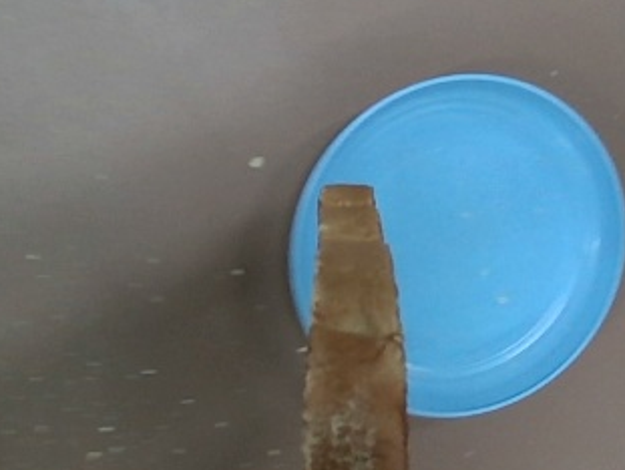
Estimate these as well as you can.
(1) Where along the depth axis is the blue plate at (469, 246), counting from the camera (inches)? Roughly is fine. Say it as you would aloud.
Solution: Eighteen inches
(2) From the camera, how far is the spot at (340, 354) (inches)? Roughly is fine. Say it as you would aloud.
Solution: Five inches
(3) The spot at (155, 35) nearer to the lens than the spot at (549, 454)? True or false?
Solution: True
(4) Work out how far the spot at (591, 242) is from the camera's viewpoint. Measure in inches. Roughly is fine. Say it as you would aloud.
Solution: Eighteen inches
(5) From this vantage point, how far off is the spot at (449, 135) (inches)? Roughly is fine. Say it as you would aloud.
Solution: Seventeen inches
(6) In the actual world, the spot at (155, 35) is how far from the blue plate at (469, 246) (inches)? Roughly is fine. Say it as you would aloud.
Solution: Eight inches
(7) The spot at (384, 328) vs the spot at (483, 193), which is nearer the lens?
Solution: The spot at (384, 328)
